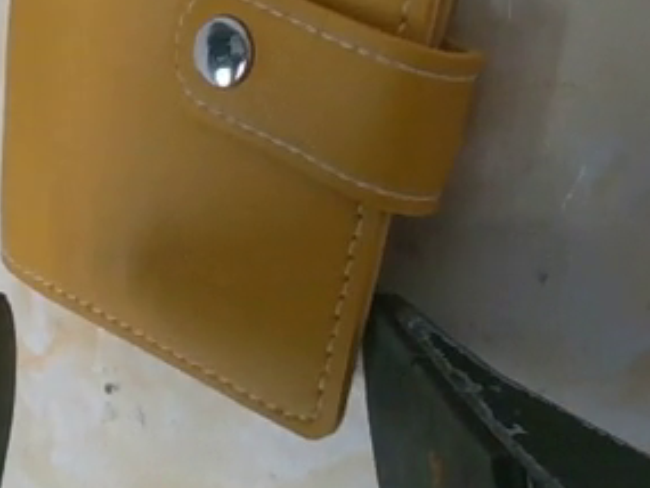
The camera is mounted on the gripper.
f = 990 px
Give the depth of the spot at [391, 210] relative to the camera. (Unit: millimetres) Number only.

128

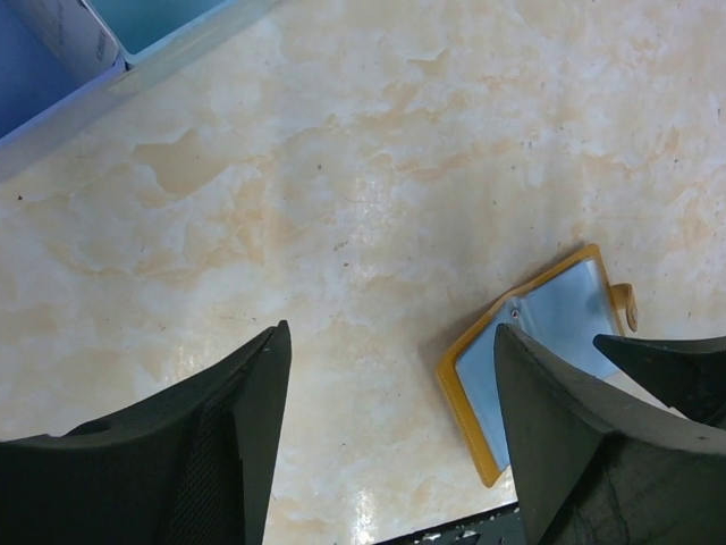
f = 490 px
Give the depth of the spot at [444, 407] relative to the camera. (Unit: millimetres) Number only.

326

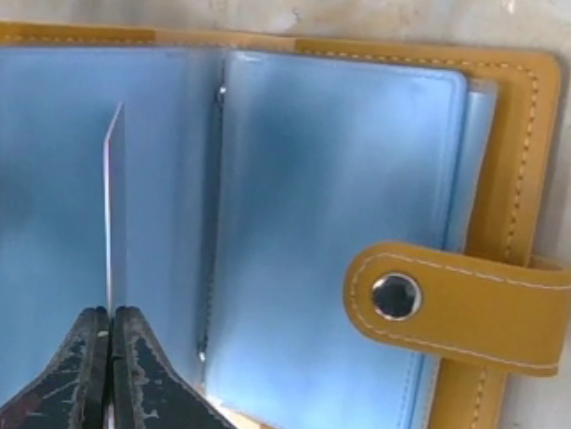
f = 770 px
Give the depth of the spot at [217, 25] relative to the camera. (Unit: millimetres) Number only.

204

